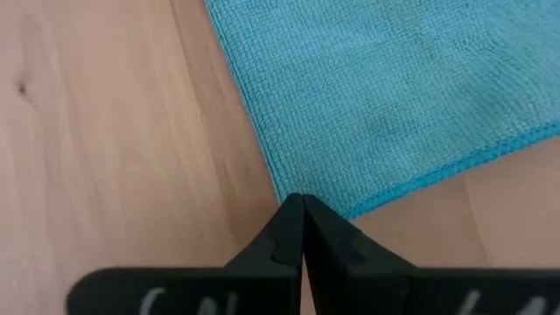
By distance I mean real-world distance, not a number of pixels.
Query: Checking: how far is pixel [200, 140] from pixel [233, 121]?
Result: roughly 1.5 centimetres
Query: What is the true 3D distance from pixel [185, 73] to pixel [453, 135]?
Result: roughly 10.6 centimetres
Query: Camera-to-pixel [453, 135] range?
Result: roughly 10.8 centimetres
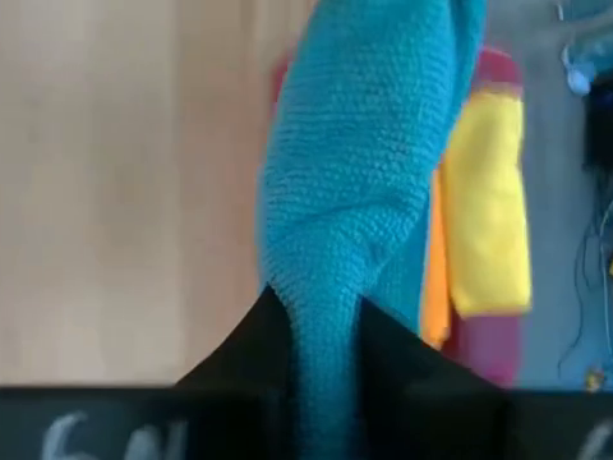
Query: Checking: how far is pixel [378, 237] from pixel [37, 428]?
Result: roughly 7.0 centimetres
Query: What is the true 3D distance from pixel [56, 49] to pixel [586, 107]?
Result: roughly 276.4 centimetres
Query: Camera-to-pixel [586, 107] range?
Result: roughly 236.7 centimetres
